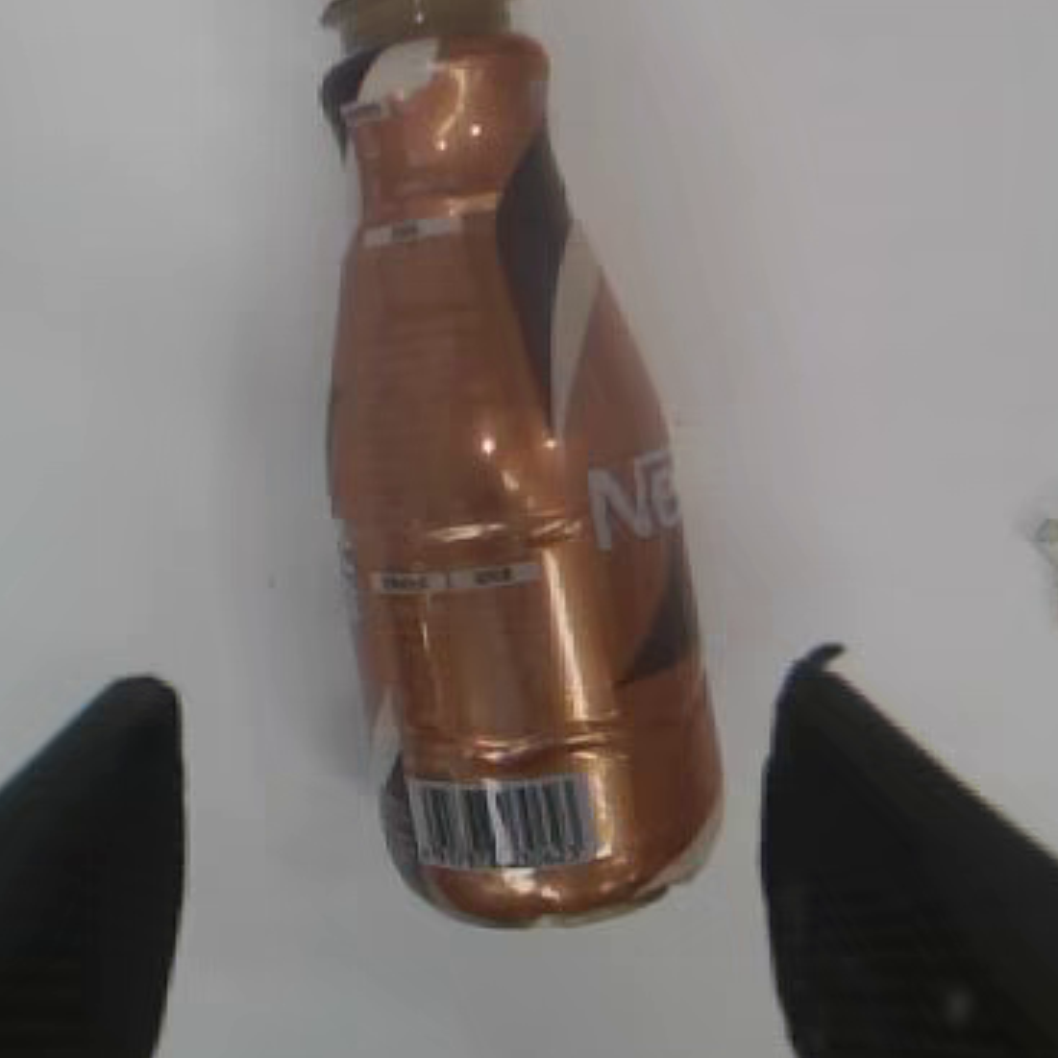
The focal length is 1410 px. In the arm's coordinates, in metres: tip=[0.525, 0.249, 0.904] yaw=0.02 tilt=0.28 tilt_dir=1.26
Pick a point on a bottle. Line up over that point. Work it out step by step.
Bottle: pixel (497, 433)
Going straight down, the gripper lands at: (411, 549)
Offset right in the image ≈ 0.012 m
Offset up in the image ≈ 0.018 m
Image right, in the arm's axes = (cos(yaw), sin(yaw)) = (cos(0.02), sin(0.02)) = (1.000, 0.020)
Image up, in the arm's axes = (-sin(yaw), cos(yaw)) = (-0.020, 1.000)
Move = offset right × image right + offset up × image up = 0.012 × (1.000, 0.020) + 0.018 × (-0.020, 1.000) = (0.012, 0.018) m
Target = tip + move = (0.525, 0.249) + (0.012, 0.018) = (0.537, 0.267) m
Distance to move = √(0.012² + 0.018²) = 0.022 m
Lined up before the move (within 0.02 m)? 0.022 ≥ 0.02, so no
